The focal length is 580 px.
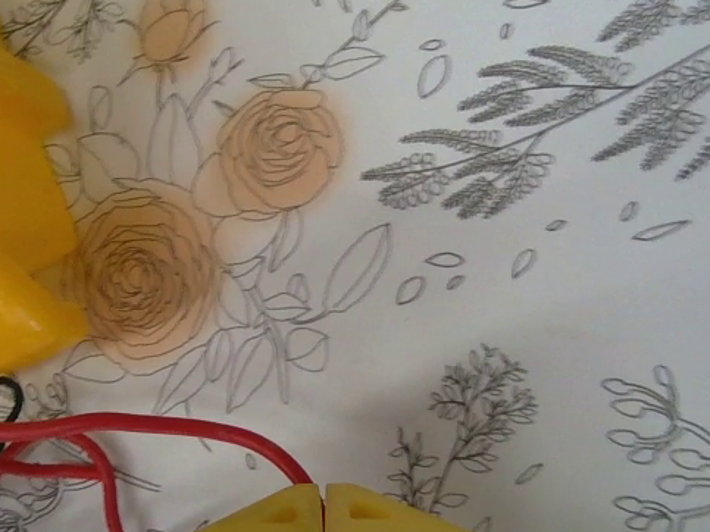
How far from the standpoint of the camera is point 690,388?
0.102 meters

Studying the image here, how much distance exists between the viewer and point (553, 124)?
110 millimetres

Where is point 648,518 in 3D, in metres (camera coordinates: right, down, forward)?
(0.051, 0.044, 0.101)

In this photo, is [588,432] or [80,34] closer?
[588,432]

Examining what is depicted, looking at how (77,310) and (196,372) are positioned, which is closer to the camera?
(77,310)

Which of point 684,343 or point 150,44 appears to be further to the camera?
point 150,44

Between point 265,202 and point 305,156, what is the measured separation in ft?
0.041

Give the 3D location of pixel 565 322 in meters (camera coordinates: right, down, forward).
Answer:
(0.038, 0.010, 0.107)

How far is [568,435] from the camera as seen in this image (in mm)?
105

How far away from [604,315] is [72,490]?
0.117m

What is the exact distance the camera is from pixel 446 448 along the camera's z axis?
109 mm

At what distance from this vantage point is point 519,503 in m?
0.105

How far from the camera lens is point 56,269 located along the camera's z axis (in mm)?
127

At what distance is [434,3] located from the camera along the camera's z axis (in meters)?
0.117

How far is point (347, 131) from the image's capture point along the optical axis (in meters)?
0.118

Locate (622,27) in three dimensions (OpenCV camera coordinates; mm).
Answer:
(49, -44, 110)

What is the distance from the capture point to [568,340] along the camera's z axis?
0.107 meters

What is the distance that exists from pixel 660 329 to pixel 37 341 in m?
0.107

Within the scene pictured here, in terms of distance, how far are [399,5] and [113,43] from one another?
0.212 ft

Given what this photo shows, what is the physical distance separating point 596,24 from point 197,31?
8.0 cm

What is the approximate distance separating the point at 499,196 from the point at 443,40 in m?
0.033
